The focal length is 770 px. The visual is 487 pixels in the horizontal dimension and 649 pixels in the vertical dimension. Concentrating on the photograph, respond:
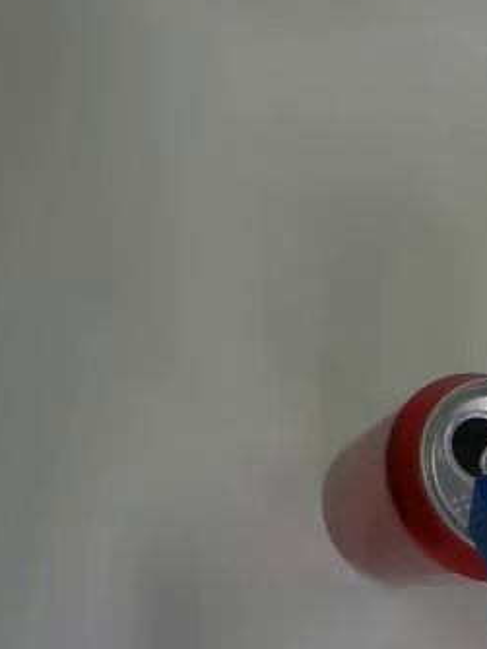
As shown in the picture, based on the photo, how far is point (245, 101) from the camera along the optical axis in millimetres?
413

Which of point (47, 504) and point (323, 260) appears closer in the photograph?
point (47, 504)

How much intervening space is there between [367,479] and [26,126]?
0.25m

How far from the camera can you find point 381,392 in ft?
1.20

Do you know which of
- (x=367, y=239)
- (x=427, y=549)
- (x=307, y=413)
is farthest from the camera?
(x=367, y=239)

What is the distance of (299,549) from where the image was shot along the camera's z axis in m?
0.34

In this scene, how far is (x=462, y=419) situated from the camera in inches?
9.30

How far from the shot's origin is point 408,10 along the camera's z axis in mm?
450

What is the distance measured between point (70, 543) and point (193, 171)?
0.19 metres

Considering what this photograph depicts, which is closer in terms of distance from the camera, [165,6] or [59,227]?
[59,227]

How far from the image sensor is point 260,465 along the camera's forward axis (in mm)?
347

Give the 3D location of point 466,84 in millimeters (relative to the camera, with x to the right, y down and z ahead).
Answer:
(127, -138, 436)

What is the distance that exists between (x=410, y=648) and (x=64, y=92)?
12.37 inches

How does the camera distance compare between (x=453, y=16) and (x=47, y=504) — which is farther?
(x=453, y=16)

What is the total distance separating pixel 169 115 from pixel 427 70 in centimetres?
15.3

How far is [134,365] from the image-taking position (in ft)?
1.16

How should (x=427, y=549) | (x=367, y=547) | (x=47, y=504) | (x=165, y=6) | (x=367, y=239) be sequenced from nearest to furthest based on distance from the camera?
(x=427, y=549) → (x=367, y=547) → (x=47, y=504) → (x=367, y=239) → (x=165, y=6)

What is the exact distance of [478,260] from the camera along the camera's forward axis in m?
0.40

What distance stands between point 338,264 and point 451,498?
0.589ft

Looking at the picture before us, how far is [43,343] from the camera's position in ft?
1.14

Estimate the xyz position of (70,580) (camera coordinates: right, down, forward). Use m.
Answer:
(-0.072, 0.106, 0.317)

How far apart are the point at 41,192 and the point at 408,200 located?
0.623 ft

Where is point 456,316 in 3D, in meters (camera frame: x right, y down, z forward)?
(0.105, -0.004, 0.385)
